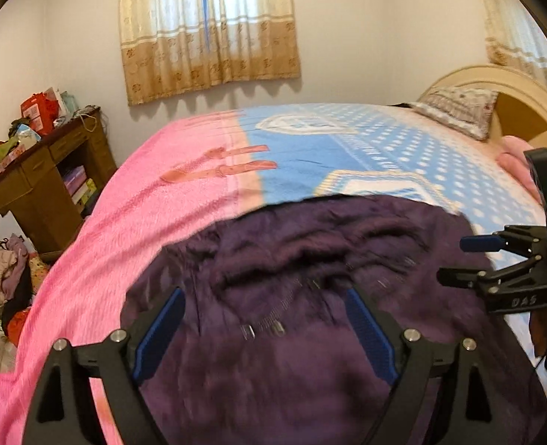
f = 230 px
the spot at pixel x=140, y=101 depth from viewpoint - 1.400 m
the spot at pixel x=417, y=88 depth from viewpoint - 1.323 m
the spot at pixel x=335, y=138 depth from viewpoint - 0.642 m
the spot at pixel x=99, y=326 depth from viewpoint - 0.195 m
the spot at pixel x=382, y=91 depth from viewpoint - 1.731 m
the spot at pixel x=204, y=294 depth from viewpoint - 0.222 m
